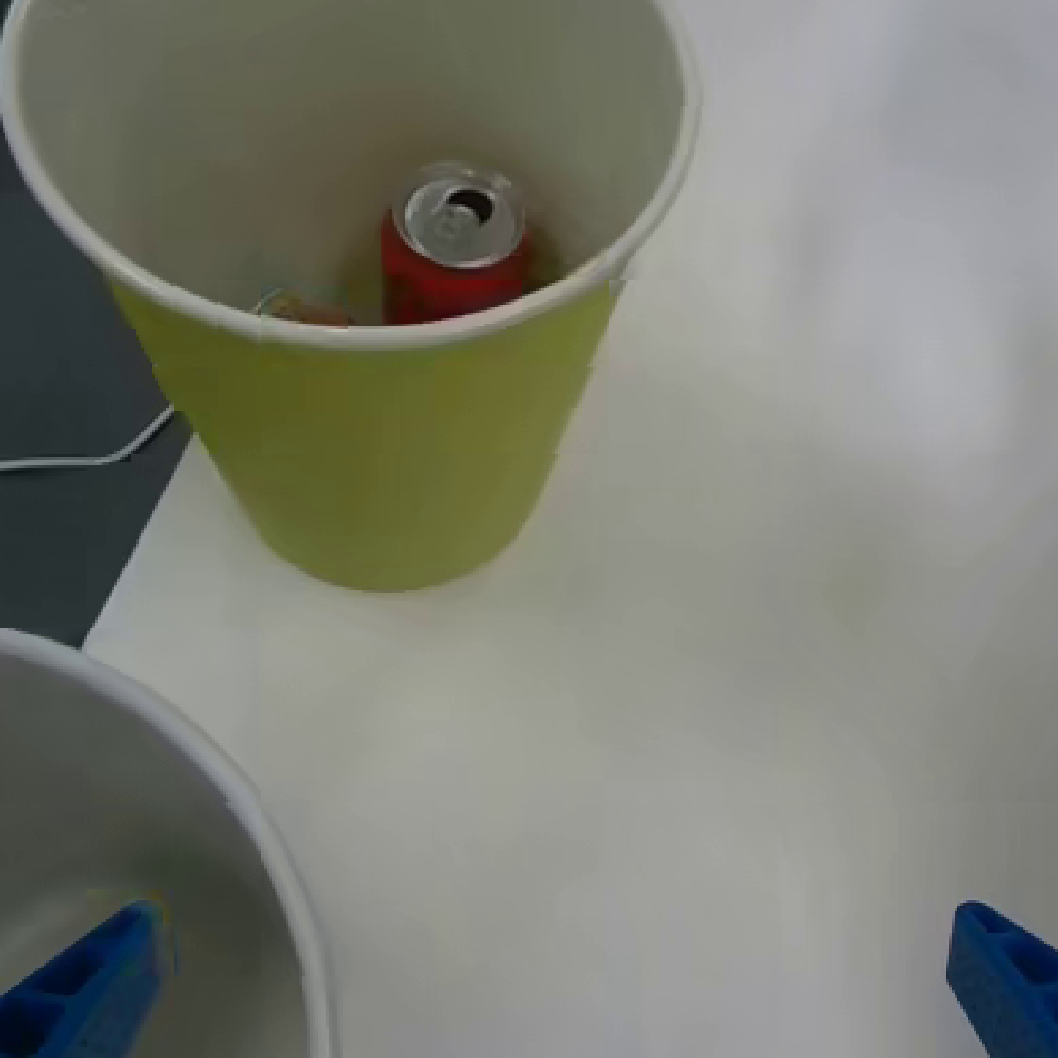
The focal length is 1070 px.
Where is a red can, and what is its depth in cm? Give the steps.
Pixel: (450, 237)
Edge pixels: (381, 246), (525, 237)
Size in pixels = √((525 − 381)² + (246 − 237)²) = 144 px
True size ≈ 5.7 cm
Depth = focal length × true size ÷ size in pixels = 1070 × 5.7 ÷ 144 = 42.4 cm
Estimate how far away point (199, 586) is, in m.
0.507
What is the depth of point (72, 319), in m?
1.423
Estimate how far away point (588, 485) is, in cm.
55.2
